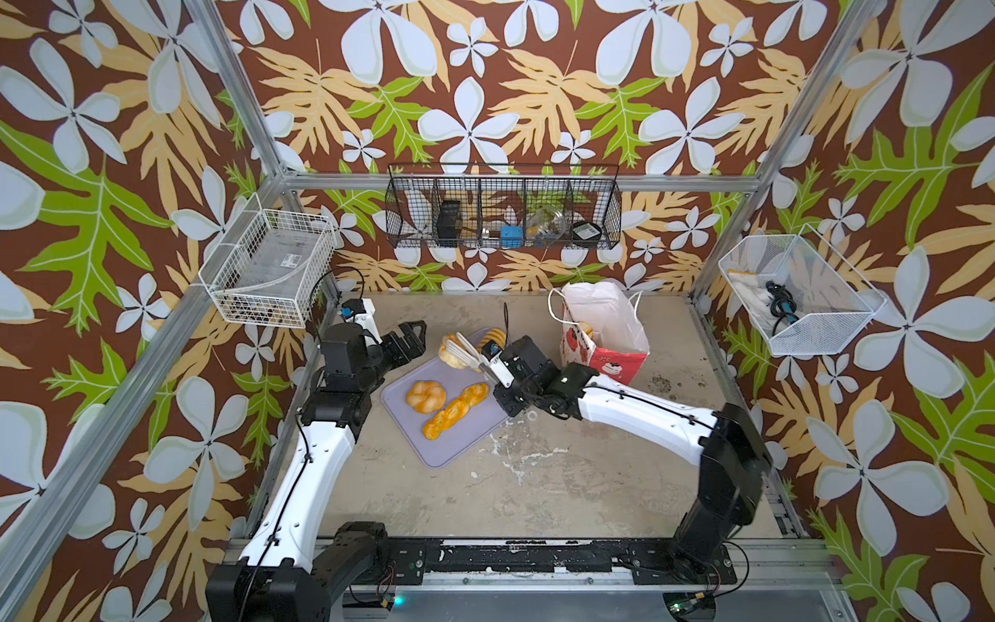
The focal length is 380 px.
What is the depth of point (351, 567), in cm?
57.0
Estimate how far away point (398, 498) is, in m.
0.835
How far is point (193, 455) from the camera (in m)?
0.692
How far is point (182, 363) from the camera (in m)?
0.661
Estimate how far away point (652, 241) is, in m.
1.130
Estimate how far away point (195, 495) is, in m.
0.685
